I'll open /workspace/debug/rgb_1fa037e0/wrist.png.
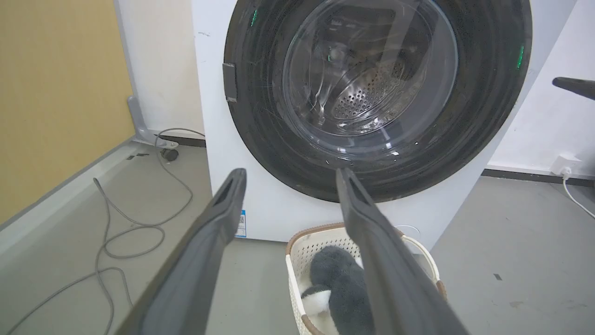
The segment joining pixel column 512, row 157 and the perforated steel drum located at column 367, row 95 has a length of 41.2 inches.
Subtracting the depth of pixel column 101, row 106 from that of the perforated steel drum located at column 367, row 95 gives -13.5 inches.
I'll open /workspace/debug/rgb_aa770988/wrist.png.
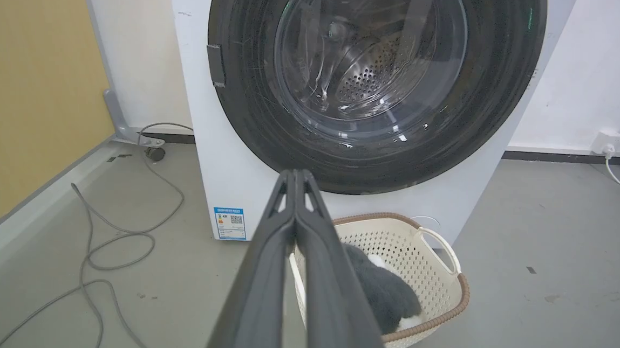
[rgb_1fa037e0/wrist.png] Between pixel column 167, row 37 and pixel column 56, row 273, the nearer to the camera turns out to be pixel column 56, row 273.
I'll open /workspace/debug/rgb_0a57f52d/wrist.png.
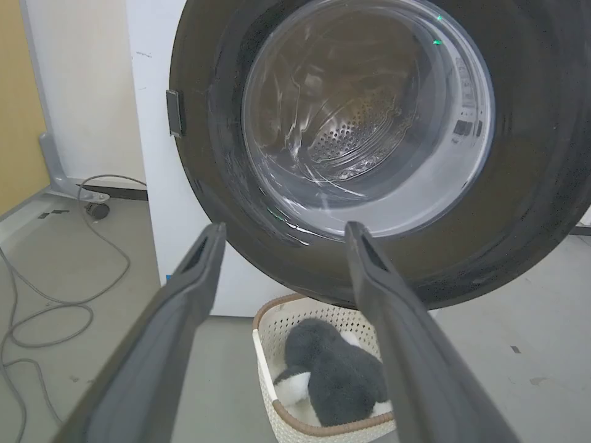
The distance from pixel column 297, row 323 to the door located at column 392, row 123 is 16.1 inches.
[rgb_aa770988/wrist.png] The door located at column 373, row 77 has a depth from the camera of 19.0 inches.
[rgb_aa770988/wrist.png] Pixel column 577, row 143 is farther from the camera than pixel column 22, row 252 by 18.3 inches.
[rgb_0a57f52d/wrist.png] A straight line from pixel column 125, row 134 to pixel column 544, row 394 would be 51.3 inches long.
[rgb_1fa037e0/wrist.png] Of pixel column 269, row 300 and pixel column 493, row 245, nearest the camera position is pixel column 269, row 300.
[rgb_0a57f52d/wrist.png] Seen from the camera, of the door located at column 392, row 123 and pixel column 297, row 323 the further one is pixel column 297, row 323.
